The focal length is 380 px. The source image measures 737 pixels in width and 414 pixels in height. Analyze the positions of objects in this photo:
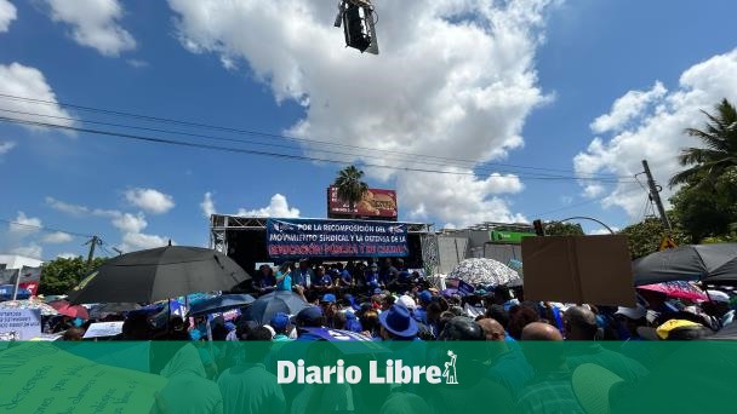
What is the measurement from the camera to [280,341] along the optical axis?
3.49 meters

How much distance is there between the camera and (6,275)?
15.9 metres

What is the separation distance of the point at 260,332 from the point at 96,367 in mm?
2751

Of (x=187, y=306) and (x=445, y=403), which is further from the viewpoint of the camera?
(x=187, y=306)

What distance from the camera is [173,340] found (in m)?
4.20

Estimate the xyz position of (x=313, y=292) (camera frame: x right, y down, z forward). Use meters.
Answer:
(-1.87, 2.90, 12.94)

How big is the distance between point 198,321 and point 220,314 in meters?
2.08

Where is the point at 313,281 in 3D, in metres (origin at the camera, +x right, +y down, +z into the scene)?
(-1.96, 2.64, 13.52)

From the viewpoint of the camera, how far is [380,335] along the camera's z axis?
13.7ft

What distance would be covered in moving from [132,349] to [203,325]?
5.35m

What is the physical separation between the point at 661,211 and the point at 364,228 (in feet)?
48.6

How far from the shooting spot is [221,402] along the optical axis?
90.7 inches

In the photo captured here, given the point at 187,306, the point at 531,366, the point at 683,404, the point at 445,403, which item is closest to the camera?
the point at 683,404

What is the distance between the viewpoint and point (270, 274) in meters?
11.4

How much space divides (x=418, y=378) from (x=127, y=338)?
2886 mm

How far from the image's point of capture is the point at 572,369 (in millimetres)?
2410

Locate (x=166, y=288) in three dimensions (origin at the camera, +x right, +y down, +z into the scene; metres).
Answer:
(-2.10, 0.85, 3.97)

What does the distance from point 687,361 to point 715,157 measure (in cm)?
2631

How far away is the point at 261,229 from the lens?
17.2m

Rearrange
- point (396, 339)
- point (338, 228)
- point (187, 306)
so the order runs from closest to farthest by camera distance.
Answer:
point (396, 339) < point (187, 306) < point (338, 228)

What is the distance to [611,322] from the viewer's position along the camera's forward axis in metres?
5.55

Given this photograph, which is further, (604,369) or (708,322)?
(708,322)
